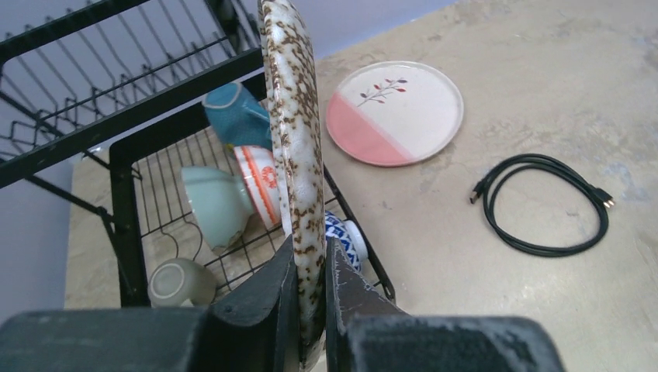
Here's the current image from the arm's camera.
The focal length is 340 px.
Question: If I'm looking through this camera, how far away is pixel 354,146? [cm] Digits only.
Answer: 50

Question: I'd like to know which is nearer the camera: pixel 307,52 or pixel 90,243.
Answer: pixel 307,52

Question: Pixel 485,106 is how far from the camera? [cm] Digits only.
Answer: 51

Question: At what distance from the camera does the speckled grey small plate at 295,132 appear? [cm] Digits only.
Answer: 11

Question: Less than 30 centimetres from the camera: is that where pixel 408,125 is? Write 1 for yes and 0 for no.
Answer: 0

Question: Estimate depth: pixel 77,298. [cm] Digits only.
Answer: 48

